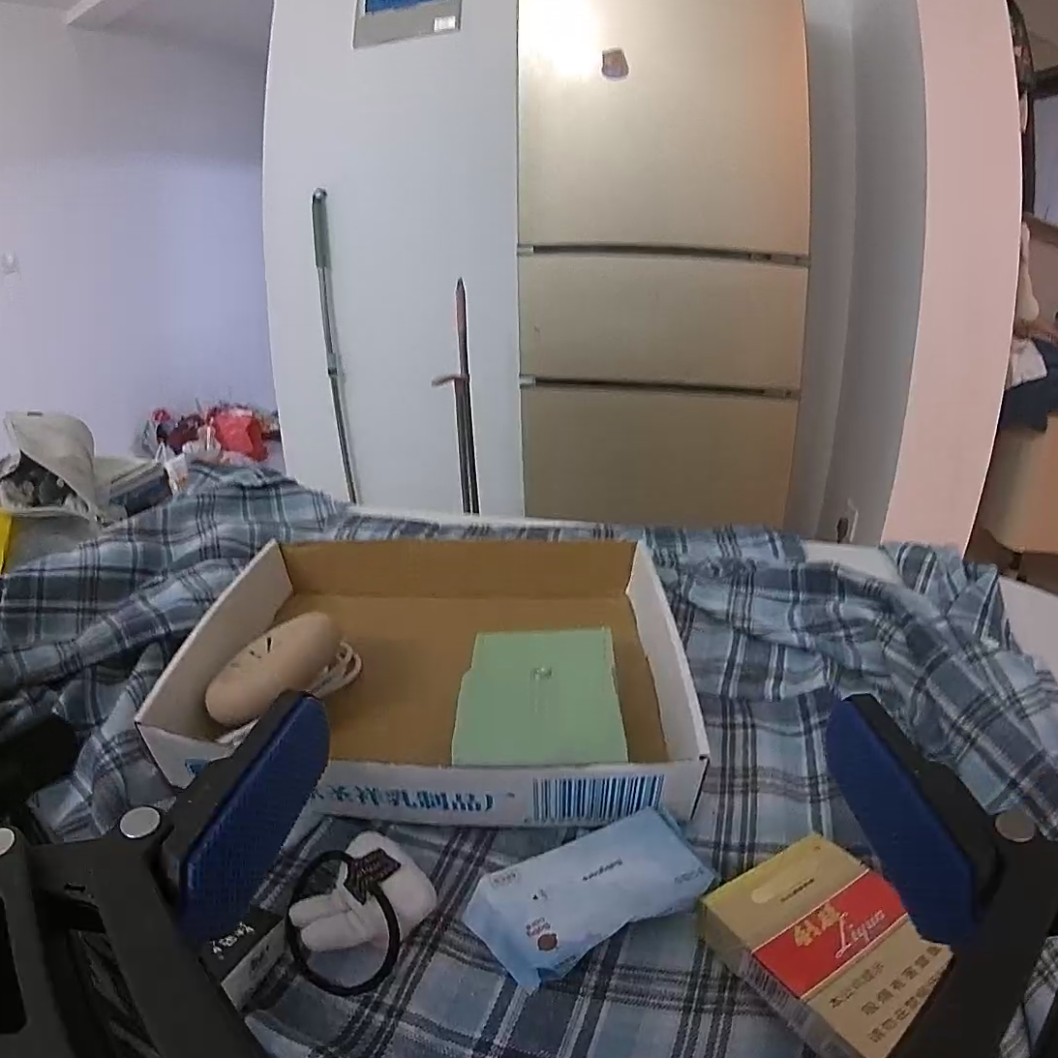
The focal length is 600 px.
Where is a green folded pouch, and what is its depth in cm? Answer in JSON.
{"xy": [542, 697], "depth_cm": 25.0}
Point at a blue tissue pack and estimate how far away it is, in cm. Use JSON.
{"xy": [590, 891], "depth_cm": 16.3}
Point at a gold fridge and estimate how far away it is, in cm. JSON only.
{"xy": [658, 208], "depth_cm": 91.4}
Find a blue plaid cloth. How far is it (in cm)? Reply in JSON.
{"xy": [847, 653], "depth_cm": 30.0}
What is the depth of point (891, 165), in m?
1.01
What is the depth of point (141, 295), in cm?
222.4
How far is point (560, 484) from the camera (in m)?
1.15
